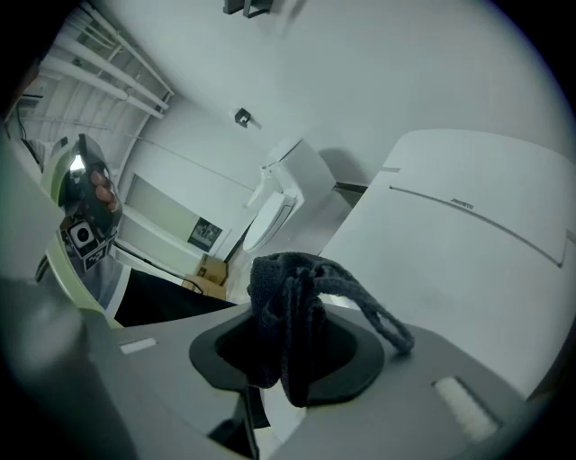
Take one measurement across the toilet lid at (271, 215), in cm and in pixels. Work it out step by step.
Actual span ≈ 36.2 cm
Opposite edges: (249, 249), (285, 195)
Span in the image = sqrt((285 - 249)^2 + (249 - 195)^2) = 65 px
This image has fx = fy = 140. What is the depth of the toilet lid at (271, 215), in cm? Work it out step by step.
Depth = focal length * actual span / span in the image = 140 * 36.2 / 65 = 78.0 cm
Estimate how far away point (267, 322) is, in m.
0.071
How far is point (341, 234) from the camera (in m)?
0.266
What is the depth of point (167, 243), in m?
2.234
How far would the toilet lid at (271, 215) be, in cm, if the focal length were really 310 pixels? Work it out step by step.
Depth = focal length * actual span / span in the image = 310 * 36.2 / 65 = 172.6 cm
